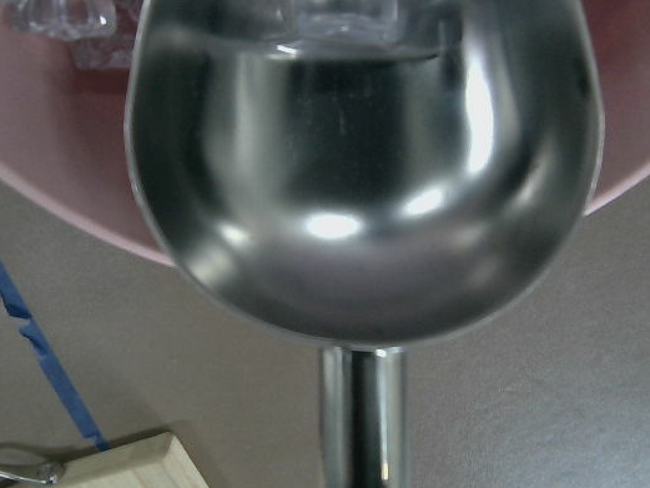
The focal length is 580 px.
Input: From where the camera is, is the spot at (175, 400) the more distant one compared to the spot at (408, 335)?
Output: Yes
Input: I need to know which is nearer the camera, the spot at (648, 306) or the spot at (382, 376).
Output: The spot at (382, 376)
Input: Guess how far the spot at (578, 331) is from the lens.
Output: Around 25.7 cm
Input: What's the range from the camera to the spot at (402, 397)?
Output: Around 10.6 cm
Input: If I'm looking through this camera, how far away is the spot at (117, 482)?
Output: Around 28.1 cm
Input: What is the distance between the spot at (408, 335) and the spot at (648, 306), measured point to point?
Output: Around 18.7 cm
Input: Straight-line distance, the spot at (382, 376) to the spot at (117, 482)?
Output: Around 23.0 cm
